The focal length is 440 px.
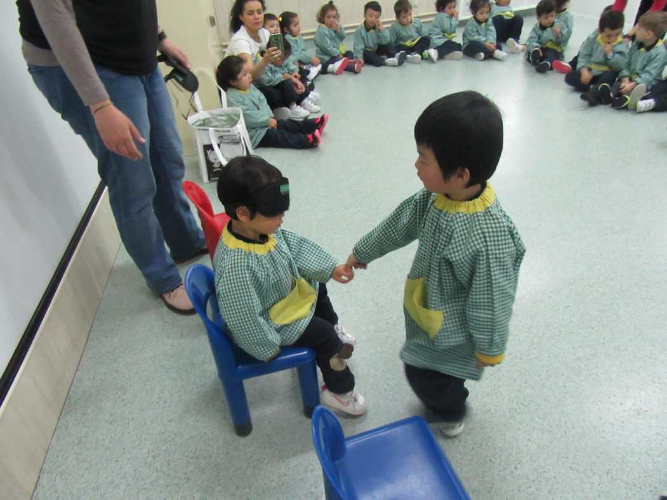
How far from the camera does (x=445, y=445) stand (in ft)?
3.79

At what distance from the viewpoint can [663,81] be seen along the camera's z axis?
10.1 ft

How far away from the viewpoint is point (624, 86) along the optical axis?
310 cm

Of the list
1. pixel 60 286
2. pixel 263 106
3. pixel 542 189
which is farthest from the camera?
pixel 263 106

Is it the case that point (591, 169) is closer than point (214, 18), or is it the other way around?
point (591, 169)

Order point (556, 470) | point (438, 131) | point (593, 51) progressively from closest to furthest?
point (438, 131), point (556, 470), point (593, 51)

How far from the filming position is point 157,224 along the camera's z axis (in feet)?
4.80

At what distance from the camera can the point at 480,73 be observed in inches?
161

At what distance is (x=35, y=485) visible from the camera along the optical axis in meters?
1.11

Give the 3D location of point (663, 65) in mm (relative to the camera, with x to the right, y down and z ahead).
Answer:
(2334, -1304, 3086)

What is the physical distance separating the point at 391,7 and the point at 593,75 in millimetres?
3054

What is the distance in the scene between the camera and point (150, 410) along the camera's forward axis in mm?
1272

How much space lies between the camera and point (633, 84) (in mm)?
3078

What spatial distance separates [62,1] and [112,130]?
0.91 ft

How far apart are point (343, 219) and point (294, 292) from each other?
1015 mm

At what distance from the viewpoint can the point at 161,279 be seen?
155cm

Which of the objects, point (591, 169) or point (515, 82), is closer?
point (591, 169)

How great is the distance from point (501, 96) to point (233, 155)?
2.30m

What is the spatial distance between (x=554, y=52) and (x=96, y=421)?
4572mm

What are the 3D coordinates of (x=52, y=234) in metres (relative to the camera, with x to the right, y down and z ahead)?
(-0.94, -0.05, 1.46)

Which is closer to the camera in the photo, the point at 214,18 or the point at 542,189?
the point at 542,189

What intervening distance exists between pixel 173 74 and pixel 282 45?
4.78 feet

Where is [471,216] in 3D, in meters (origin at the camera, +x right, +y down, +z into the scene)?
(0.28, -0.07, 0.87)
